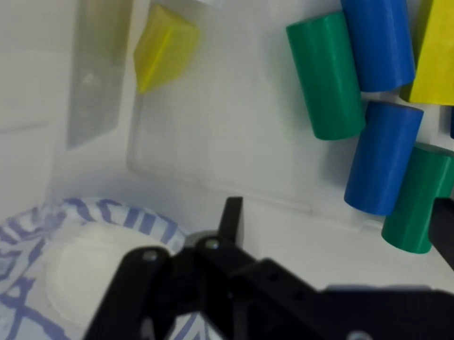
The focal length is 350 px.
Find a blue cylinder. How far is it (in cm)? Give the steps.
Position in the image: (388, 135)
Opposite edges: (368, 212), (397, 104)
Size in the image = √((397 − 368)² + (212 − 104)²) = 112 px
True size ≈ 6.2 cm
Distance = focal length × true size ÷ size in the image = 350 × 6.2 ÷ 112 = 19.4 cm
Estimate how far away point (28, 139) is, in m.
0.204
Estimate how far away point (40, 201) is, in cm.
21.8
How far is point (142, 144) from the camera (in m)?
0.209
